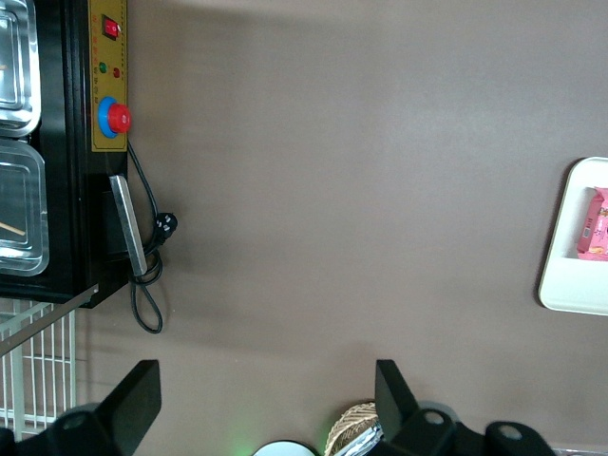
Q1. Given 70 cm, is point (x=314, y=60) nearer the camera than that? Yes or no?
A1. Yes

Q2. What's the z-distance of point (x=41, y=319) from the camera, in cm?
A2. About 45.1 cm.

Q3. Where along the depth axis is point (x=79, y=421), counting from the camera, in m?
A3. It's 0.092 m away.

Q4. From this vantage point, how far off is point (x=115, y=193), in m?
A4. It's about 0.503 m away.

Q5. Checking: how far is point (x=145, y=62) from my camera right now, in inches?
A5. Somewhere near 22.0 in.

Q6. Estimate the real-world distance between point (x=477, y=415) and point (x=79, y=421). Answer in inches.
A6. Straight line: 30.3 in.

